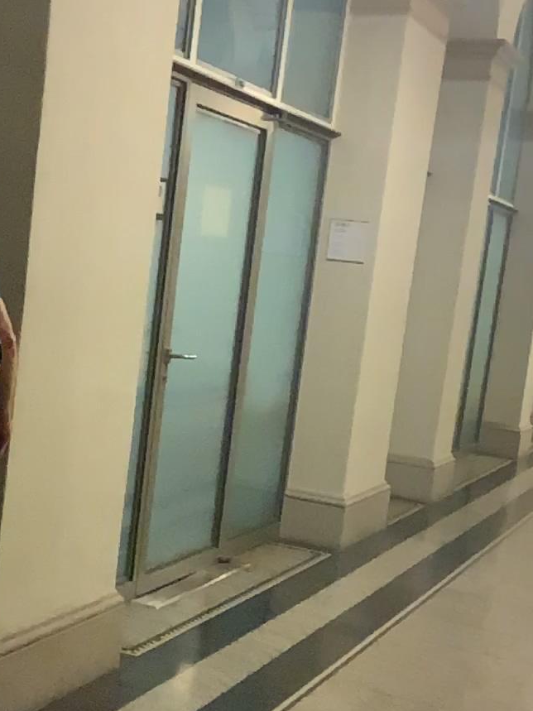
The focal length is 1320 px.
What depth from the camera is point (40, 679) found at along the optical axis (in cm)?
429

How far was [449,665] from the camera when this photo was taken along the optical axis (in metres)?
4.97

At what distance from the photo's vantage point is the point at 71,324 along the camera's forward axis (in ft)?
13.4

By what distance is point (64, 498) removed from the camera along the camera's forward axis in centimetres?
419

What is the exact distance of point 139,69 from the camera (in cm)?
423

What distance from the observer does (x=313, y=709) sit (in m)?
4.35

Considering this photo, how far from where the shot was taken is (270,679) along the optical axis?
15.1ft
